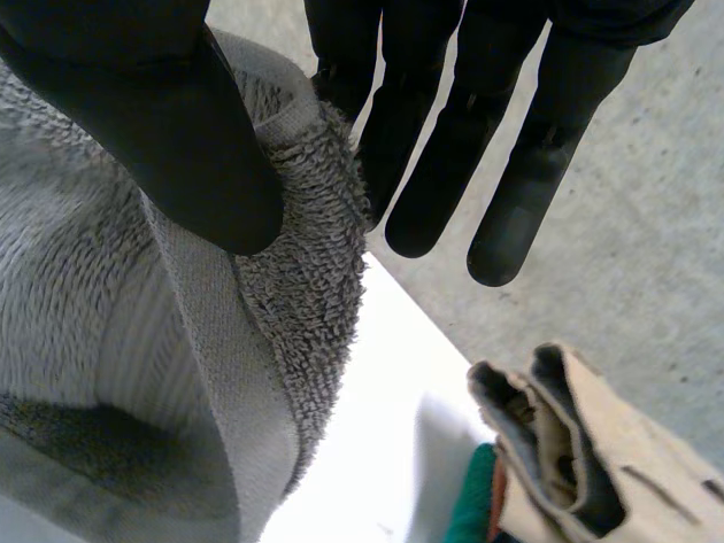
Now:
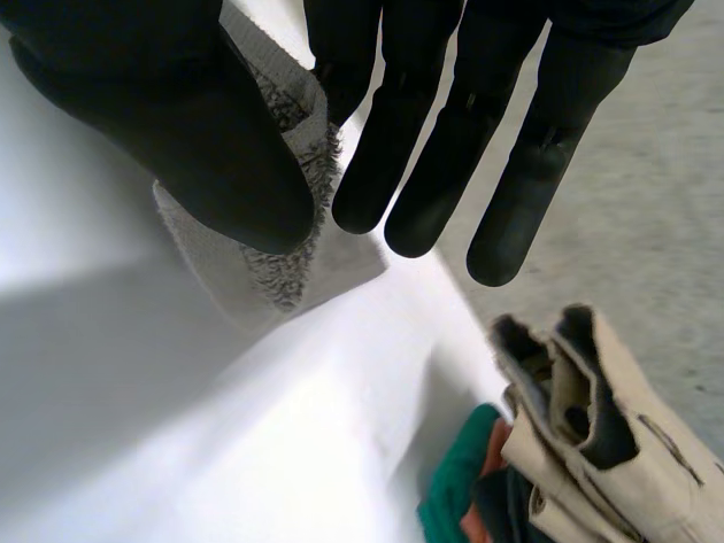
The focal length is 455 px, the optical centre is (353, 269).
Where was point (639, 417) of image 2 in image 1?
[624, 468]
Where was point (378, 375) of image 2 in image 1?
[370, 450]
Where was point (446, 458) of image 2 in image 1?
[453, 521]
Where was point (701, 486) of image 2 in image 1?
[697, 525]
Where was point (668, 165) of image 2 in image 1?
[606, 176]
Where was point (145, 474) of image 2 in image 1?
out of view
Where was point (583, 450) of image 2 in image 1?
[576, 512]
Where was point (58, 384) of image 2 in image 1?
out of view
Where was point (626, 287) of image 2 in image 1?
[594, 296]
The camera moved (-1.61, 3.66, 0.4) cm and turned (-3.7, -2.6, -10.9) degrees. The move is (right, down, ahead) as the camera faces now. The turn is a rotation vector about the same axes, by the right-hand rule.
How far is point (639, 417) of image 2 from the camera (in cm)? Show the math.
Match in image 1: (624, 468)
Lens distortion: small
Without the rotation = (624, 468) rotated by (3.7, 2.6, 10.9) degrees = (604, 488)
Parallax in y = 488 - 417 = 71 px
Pixels from centre = 488 - 269 = 219 px
Depth = (focal length * move down - pixels from centre * move ahead) / parallax = (455 * 3.66 - 219 * 0.4) / 71 = (1665.3 - 87.6) / 71 = 1577.7 / 71 = 22.2 cm
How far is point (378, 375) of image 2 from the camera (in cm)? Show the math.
Match in image 1: (370, 450)
Lens distortion: small
Without the rotation = (370, 450) rotated by (3.7, 2.6, 10.9) degrees = (359, 419)
Parallax in y = 419 - 375 = 44 px
Pixels from centre = 419 - 269 = 150 px
Depth = (focal length * move down - pixels from centre * move ahead) / parallax = (455 * 3.66 - 150 * 0.4) / 44 = (1665.3 - 60) / 44 = 1605.3 / 44 = 36.5 cm
